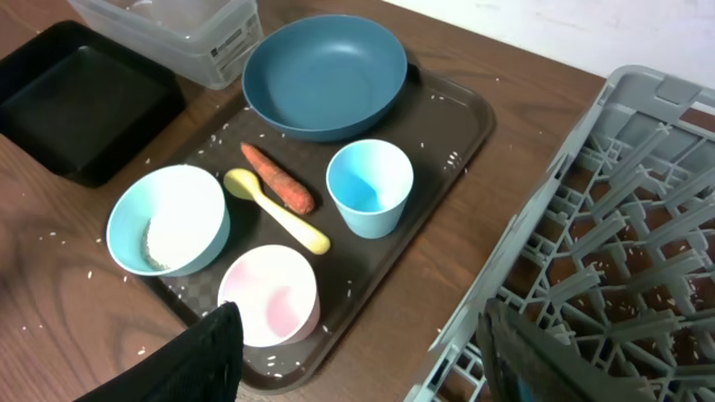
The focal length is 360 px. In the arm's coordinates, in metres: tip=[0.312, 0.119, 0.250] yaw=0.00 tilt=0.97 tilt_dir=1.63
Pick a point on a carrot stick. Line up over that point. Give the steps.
Carrot stick: pixel (288, 189)
Where the gripper would land: (379, 388)
Gap right in the image ≈ -0.090 m
Gap up in the image ≈ 0.187 m
Image right, in the arm's axes = (cos(yaw), sin(yaw)) = (cos(0.00), sin(0.00)) = (1.000, 0.000)
Image up, in the arm's axes = (-sin(yaw), cos(yaw)) = (0.000, 1.000)
Move = gap right * image right + gap up * image up = -0.090 * (1.000, 0.000) + 0.187 * (0.000, 1.000) = (-0.090, 0.187) m
Target = tip + move = (0.312, 0.119) + (-0.090, 0.187) = (0.222, 0.306) m
Length of the move = sqrt((-0.090)^2 + 0.187^2) = 0.208 m
Lined up already (within 0.02 m)? 0.208 >= 0.02, so no
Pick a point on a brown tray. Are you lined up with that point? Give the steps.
Brown tray: pixel (438, 124)
Where the gripper would land: (379, 388)
Gap right in the image ≈ 0.081 m
Gap up in the image ≈ 0.287 m
Image right, in the arm's axes = (cos(yaw), sin(yaw)) = (cos(0.00), sin(0.00)) = (1.000, 0.000)
Image up, in the arm's axes = (-sin(yaw), cos(yaw)) = (0.000, 1.000)
Move = gap right * image right + gap up * image up = 0.081 * (1.000, 0.000) + 0.287 * (0.000, 1.000) = (0.081, 0.287) m
Target = tip + move = (0.312, 0.119) + (0.081, 0.287) = (0.393, 0.406) m
Length of the move = sqrt(0.081^2 + 0.287^2) = 0.298 m
Lined up (within 0.02 m)? 0.298 >= 0.02, so no
